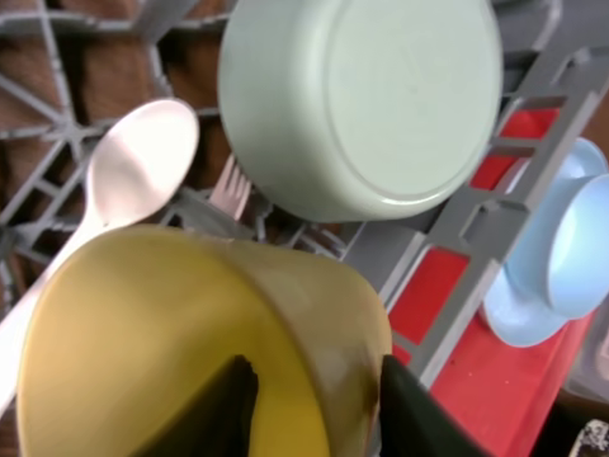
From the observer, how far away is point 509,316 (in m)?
0.36

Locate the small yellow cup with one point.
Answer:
(164, 331)

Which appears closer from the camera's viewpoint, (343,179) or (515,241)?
(343,179)

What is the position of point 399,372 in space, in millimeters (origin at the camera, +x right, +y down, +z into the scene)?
(19, 28, 80)

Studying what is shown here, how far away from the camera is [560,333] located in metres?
0.43

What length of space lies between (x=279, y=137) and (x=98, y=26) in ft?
0.28

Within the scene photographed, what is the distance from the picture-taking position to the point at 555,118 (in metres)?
0.20

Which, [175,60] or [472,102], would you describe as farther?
[175,60]

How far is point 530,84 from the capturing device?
0.696 ft

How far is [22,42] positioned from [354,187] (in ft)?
0.46

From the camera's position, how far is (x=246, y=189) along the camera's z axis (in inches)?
7.43

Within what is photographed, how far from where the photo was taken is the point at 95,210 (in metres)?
0.15

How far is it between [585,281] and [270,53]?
13.83 inches

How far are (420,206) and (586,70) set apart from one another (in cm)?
12.0

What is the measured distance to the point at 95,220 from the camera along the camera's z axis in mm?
156

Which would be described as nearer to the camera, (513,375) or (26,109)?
(26,109)

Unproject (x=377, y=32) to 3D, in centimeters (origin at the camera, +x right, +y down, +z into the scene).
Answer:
(2.4, -6.5, 13.6)

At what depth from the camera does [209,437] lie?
6.2 cm
